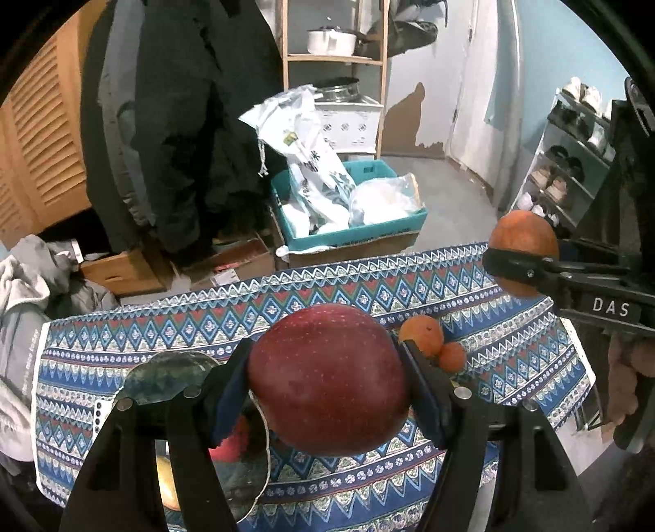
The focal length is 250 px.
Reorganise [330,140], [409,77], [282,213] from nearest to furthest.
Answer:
[282,213] < [330,140] < [409,77]

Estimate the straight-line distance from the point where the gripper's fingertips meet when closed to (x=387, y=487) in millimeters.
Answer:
245

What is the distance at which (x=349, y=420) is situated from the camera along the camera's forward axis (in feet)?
0.242

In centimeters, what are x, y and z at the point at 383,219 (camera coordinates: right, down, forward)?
(13.7, -13.4, 57.7)

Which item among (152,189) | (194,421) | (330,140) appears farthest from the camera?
(330,140)

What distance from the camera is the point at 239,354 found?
3.79 inches

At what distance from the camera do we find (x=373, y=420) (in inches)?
2.98

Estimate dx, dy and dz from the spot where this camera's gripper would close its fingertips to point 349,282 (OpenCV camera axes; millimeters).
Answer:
(38, -24, 268)

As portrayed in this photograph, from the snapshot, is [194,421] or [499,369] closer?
[194,421]

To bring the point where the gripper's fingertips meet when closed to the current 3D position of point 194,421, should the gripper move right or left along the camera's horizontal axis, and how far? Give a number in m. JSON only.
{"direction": "left", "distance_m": 0.040}

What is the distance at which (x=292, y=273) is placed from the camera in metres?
0.398

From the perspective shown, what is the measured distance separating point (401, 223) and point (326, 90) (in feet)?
1.670

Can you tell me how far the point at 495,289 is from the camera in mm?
424

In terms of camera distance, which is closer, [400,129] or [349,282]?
[349,282]

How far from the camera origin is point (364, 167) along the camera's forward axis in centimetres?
71.5

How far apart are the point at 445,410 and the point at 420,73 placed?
5.881 feet

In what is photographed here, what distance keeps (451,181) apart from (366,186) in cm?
123.9

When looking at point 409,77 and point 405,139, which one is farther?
point 405,139

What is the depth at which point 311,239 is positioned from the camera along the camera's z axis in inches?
20.06

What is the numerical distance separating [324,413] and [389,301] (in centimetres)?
34.0

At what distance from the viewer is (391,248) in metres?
0.626

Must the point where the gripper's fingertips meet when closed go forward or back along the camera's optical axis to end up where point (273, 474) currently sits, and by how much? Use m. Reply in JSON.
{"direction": "forward", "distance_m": 0.093}

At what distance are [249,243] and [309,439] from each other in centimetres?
76.6

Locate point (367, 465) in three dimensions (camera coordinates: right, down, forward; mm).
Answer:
(49, 223, 232)

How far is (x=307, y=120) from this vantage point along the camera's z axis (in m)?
0.518

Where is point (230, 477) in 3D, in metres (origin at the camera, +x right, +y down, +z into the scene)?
(-0.119, 0.252, 0.221)

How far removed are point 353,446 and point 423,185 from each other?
5.083 ft
